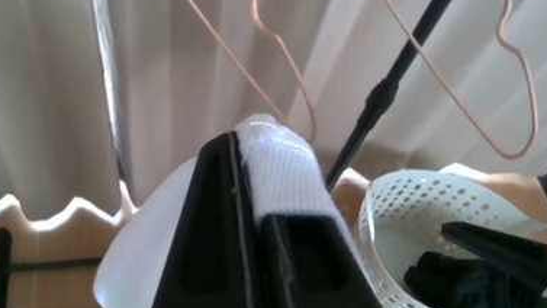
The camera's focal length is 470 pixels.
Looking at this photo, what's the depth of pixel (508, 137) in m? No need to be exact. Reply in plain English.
Roughly 1.5 m from the viewpoint.
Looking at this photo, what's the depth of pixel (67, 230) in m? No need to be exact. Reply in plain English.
Roughly 1.3 m from the viewpoint.
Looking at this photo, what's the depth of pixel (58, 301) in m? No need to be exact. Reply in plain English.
Roughly 1.2 m from the viewpoint.
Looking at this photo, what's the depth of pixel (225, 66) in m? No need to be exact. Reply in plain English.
Roughly 1.0 m from the viewpoint.
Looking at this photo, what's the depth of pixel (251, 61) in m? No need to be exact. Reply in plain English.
Roughly 1.1 m from the viewpoint.
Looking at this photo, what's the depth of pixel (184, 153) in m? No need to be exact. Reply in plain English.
Roughly 1.2 m from the viewpoint.
